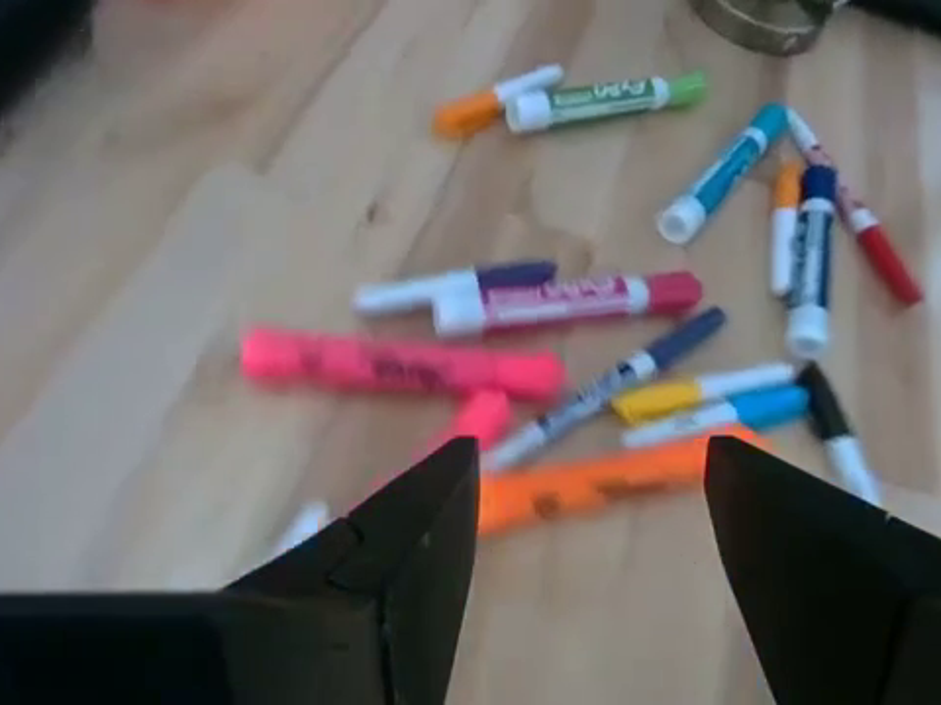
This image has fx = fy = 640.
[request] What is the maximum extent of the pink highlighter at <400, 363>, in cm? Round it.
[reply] 12 cm
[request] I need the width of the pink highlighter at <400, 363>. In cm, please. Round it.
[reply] 2 cm
